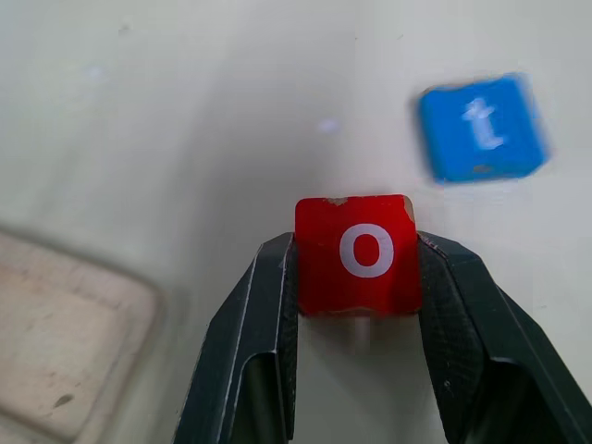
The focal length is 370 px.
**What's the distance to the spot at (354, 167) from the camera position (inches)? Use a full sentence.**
From where the picture was taken, the spot at (354, 167) is about 4.7 in away.

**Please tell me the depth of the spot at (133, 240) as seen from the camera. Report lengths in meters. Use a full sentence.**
The distance between the lens and the spot at (133, 240) is 0.116 m.

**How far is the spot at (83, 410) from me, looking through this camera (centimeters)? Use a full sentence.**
Measured from the camera, the spot at (83, 410) is 9.5 cm away.

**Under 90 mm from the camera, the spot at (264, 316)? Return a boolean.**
true

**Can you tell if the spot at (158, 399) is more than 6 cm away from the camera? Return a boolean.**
true

